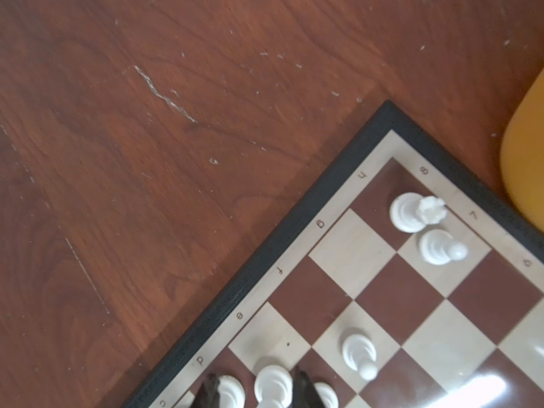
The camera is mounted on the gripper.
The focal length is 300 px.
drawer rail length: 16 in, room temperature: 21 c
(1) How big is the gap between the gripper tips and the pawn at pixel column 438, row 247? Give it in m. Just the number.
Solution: 0.107
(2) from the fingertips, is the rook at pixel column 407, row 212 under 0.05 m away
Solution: Nope
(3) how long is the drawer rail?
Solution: the drawer rail is 16 in long.
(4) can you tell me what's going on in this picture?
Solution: it's a view from above of part of a board game with white pieces on it, next to the curved edge of something yellow.
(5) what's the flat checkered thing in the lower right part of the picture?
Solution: chessboard
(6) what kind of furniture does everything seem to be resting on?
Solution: table
